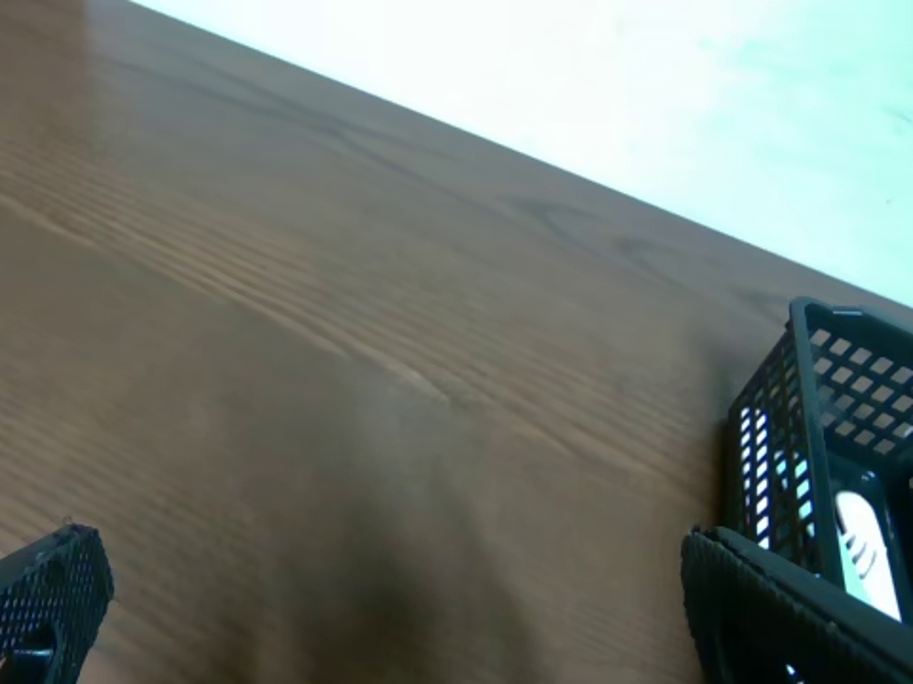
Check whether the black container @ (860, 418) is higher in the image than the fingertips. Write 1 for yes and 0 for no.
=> 1.
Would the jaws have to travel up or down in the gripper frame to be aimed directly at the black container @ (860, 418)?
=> Down.
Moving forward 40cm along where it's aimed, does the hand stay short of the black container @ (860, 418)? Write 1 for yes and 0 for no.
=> 0
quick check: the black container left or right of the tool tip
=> Right.
